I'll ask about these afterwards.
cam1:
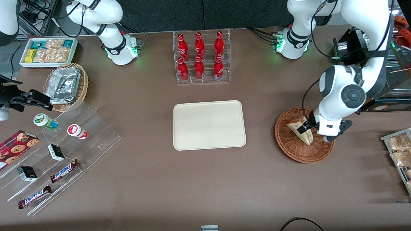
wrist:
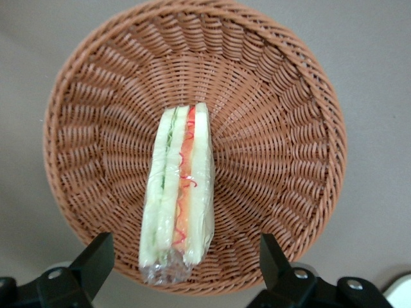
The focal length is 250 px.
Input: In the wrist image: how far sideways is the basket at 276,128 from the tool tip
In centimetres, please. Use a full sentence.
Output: Seen from the wrist camera, the basket at 276,128 is offset from the fingertips by 8.8 cm right.
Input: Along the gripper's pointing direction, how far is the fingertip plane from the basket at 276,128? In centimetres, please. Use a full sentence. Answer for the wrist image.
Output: For the fingertips to be even with the basket at 276,128, the arm must advance 11.7 cm.
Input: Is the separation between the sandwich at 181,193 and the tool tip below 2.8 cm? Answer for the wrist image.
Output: Nope
